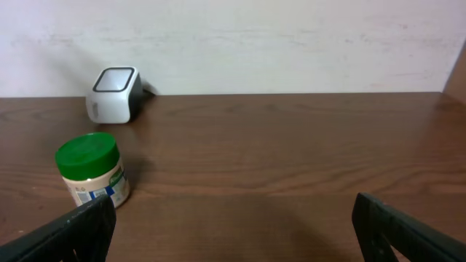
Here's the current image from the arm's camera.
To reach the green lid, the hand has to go left.
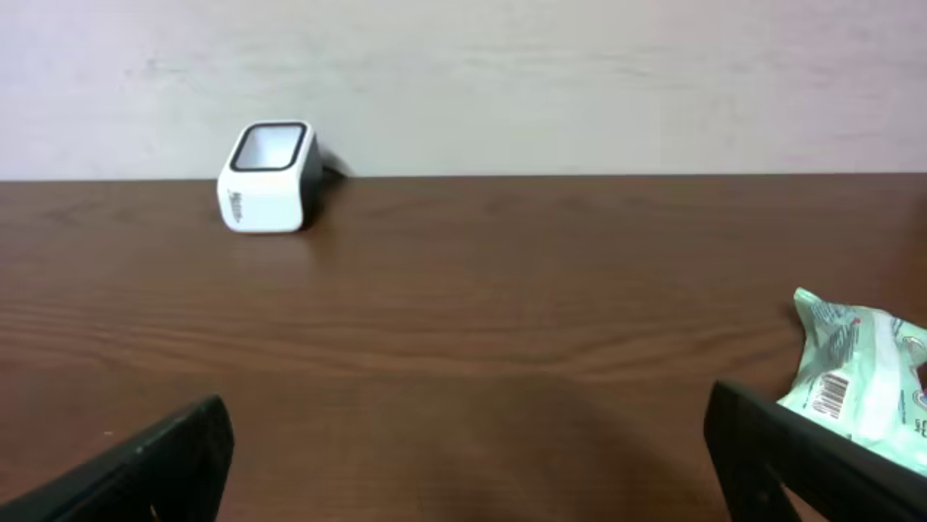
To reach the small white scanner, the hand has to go left.
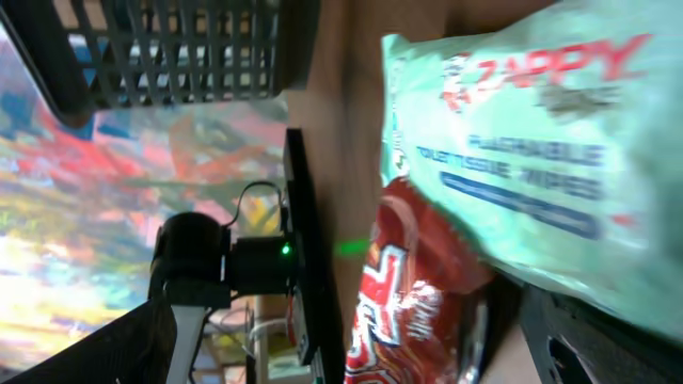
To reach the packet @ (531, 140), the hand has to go right.
